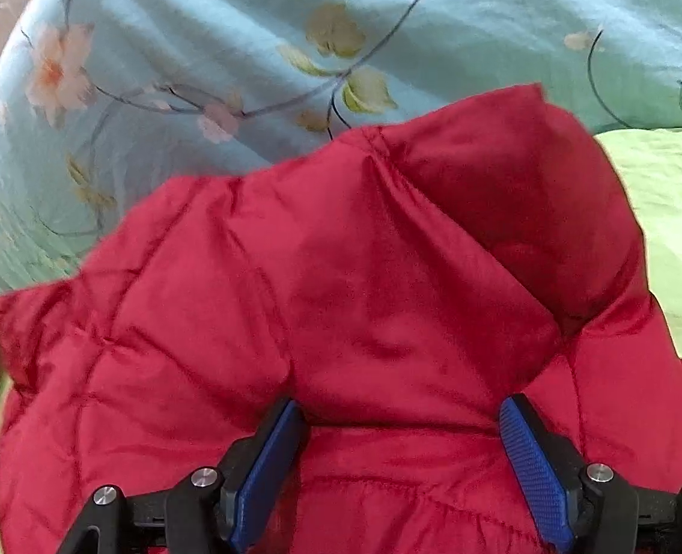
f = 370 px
Depth to the jacket at x=330, y=285, please. Roughly is fine. Answer in a sentence. -> In camera coordinates, the jacket at x=330, y=285 has a depth of 0.11 metres.
what depth is pixel x=359, y=384 at
Roughly is fine. Answer in a sentence. -> Pixel x=359, y=384 lies at roughly 0.11 metres from the camera.
Depth to pixel x=190, y=328, please. Roughly is fine. Answer in a sentence. -> The estimated depth of pixel x=190, y=328 from the camera is 0.12 metres.
Pixel x=441, y=256 — depth? Roughly is fine. Answer in a sentence. -> Along the camera's viewing axis, pixel x=441, y=256 is 0.11 metres out.
As seen in the photo, which lies farther from the camera: pixel x=279, y=132 or pixel x=551, y=372? Answer in a sentence. -> Of pixel x=279, y=132 and pixel x=551, y=372, the more remote from the camera is pixel x=279, y=132.
Estimate the camera's range to pixel x=185, y=155. Roughly is fine. Answer in a sentence. -> Pixel x=185, y=155 appears at a camera distance of 0.26 metres.
How far is pixel x=306, y=51 from me, looking through this camera? Roughly is fine. Answer in a sentence. -> The depth of pixel x=306, y=51 is 0.20 metres.
